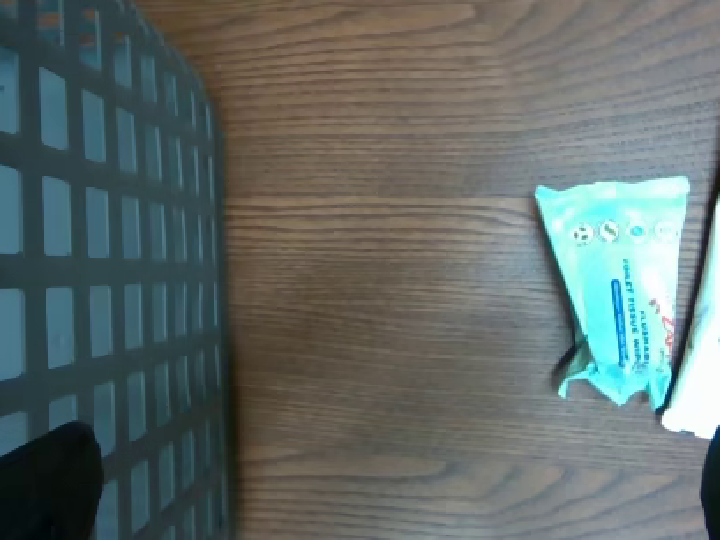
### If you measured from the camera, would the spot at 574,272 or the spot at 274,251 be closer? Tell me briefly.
the spot at 574,272

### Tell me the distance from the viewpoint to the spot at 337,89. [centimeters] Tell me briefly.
Approximately 36.8 centimetres.

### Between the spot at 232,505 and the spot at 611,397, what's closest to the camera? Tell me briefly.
That's the spot at 611,397.

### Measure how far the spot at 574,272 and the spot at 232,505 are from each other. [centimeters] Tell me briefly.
Around 25.9 centimetres.

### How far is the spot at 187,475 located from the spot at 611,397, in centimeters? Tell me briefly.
Best guess: 23.0 centimetres.

